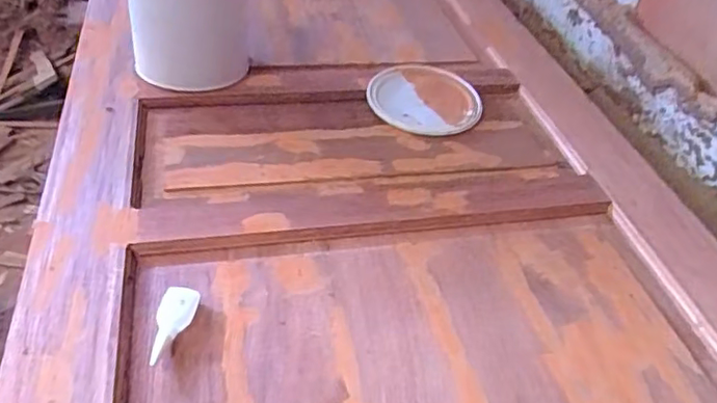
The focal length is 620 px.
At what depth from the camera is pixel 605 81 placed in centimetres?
125.4

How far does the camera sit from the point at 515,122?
3.254 ft

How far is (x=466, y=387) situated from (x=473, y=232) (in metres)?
0.228

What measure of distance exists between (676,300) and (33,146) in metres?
2.125

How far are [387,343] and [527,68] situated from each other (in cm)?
77.2

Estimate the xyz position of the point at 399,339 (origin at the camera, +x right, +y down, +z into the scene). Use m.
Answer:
(0.043, 0.143, 0.647)

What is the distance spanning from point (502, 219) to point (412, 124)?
226 mm

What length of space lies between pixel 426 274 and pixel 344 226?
11.9cm

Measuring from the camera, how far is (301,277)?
69.9 centimetres

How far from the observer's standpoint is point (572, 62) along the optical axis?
1.360 metres

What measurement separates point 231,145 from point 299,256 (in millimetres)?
232

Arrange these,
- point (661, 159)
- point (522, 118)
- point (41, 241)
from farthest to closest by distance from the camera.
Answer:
point (661, 159) → point (522, 118) → point (41, 241)

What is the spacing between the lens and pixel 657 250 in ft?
2.567

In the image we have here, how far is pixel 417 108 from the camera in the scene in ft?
3.208

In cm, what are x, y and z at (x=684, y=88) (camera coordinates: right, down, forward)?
(55.3, -19.1, 105.3)

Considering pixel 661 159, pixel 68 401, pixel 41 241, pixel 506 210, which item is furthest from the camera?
pixel 661 159

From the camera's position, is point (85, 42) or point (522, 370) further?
point (85, 42)

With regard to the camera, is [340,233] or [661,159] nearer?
[340,233]

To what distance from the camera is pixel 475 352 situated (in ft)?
2.090

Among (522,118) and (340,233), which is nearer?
(340,233)

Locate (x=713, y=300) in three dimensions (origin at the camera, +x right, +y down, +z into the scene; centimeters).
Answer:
(41.2, 11.5, 72.0)

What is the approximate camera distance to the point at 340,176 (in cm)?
84.7

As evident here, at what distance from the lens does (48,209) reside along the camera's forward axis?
74.7 cm
